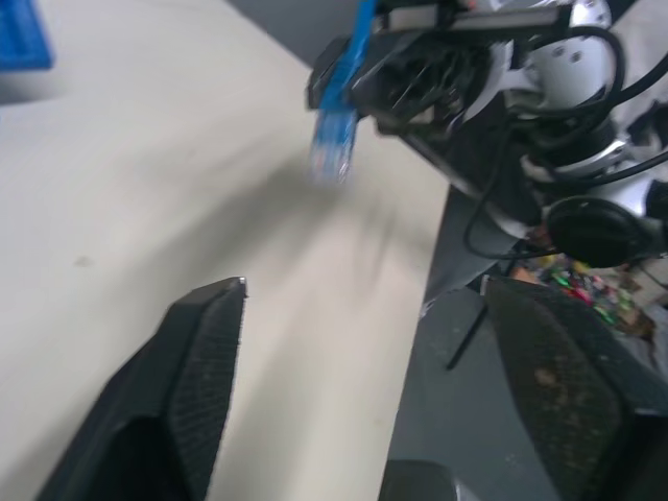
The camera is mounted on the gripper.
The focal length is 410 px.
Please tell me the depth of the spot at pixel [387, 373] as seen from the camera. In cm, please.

27.0 centimeters

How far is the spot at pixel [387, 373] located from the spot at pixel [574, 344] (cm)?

21.4 centimeters

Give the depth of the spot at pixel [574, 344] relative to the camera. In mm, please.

66 millimeters

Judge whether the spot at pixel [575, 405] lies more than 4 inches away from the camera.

no

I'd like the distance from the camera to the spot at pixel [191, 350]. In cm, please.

6.6 centimeters

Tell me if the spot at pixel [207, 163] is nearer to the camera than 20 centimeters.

no

